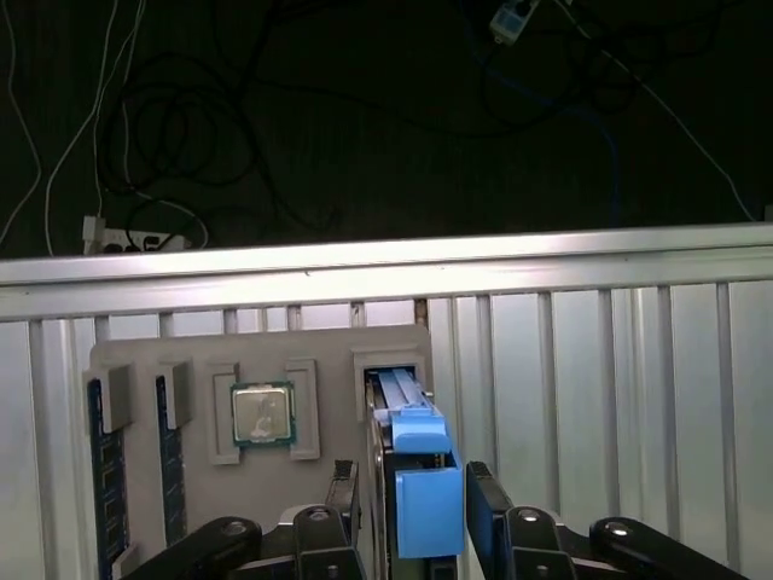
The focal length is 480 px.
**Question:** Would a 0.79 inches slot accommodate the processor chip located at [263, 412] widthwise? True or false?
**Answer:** False

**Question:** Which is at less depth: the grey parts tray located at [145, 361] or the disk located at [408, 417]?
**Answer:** The disk

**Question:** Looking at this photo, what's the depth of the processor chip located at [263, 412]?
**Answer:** Around 27.8 centimetres

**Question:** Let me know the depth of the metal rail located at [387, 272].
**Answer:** Around 30.2 centimetres

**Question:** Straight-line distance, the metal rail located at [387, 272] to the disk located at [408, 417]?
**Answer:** Around 14.9 centimetres

